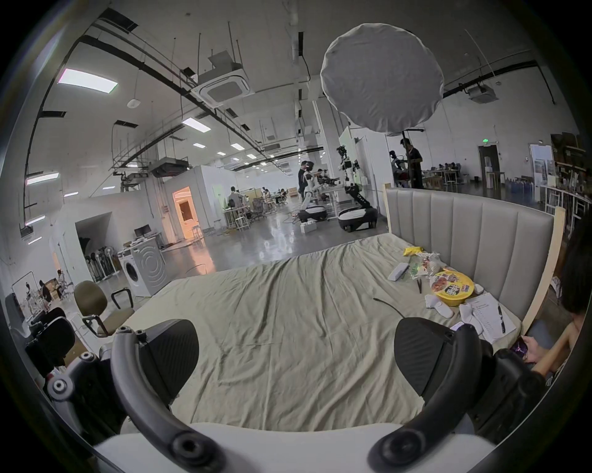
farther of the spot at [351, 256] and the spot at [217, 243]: spot at [217, 243]
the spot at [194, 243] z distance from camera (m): 5.6
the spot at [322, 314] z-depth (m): 0.6
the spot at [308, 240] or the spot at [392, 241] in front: spot at [392, 241]
